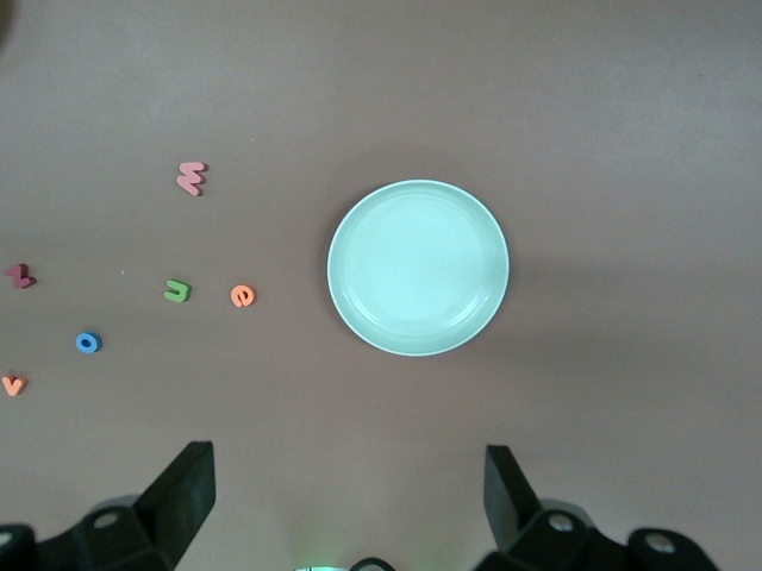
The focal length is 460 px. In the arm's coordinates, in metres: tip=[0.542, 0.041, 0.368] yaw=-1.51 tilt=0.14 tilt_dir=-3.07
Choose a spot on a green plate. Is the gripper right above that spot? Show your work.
Green plate: pixel (418, 267)
Spot straight below the gripper: (370, 258)
Offset right in the picture ≈ 0.054 m
Offset up in the picture ≈ -0.010 m
Picture right, in the arm's axes = (cos(yaw), sin(yaw)) = (cos(-1.51), sin(-1.51)) = (0.061, -0.998)
Picture up, in the arm's axes = (-sin(yaw), cos(yaw)) = (0.998, 0.061)
Move = offset right · picture right + offset up · picture up = 0.054 · (0.061, -0.998) + (-0.010) · (0.998, 0.061) = (-0.007, -0.055) m
Goal = tip + move = (0.542, 0.041) + (-0.007, -0.055) = (0.535, -0.014) m
Distance to move = √((-0.007)² + (-0.055)²) = 0.055 m
Lined up (within 0.02 m)? 0.055 ≥ 0.02, so no
